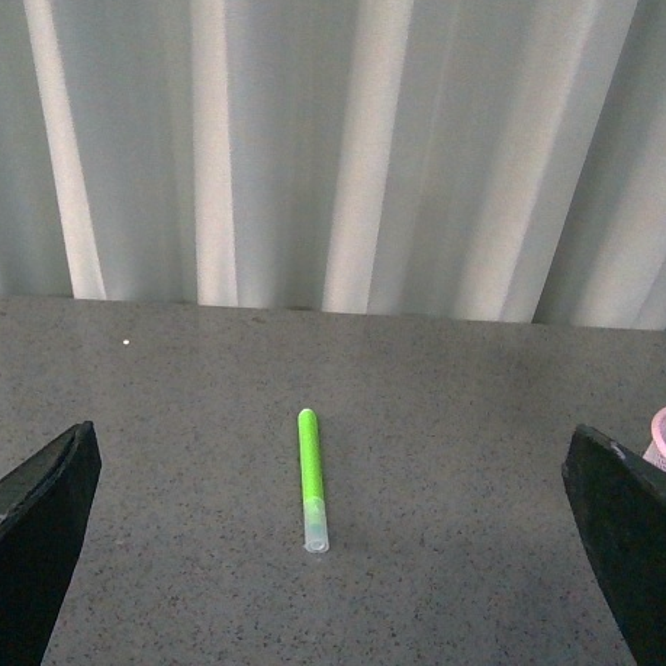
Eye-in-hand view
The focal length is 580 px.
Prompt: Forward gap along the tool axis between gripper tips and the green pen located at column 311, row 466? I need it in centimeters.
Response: 25cm.

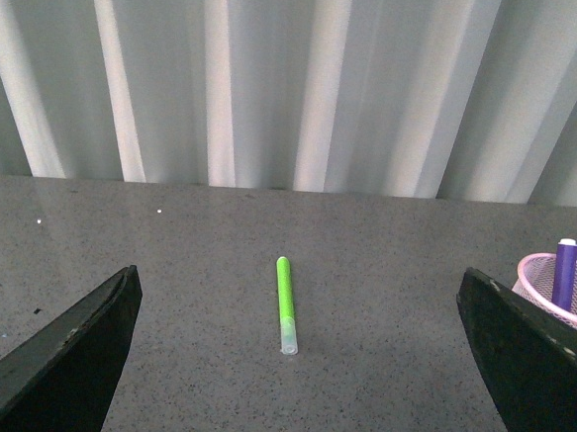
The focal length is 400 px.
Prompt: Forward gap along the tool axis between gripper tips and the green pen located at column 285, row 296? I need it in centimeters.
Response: 25cm.

